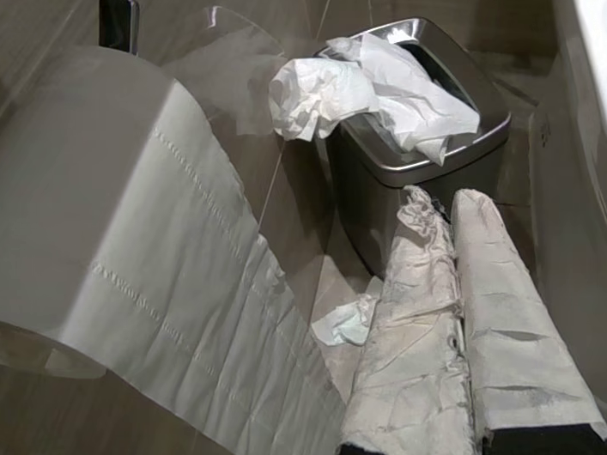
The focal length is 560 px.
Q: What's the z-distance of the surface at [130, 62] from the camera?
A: 8.3 inches
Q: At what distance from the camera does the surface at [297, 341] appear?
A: 15.6 inches
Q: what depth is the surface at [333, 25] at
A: 33.5 inches
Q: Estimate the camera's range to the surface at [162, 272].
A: 8.4 inches
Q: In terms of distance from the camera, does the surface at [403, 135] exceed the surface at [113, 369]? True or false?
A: true
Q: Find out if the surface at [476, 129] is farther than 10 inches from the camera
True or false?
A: true
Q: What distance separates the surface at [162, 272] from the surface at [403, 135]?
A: 18.4 inches
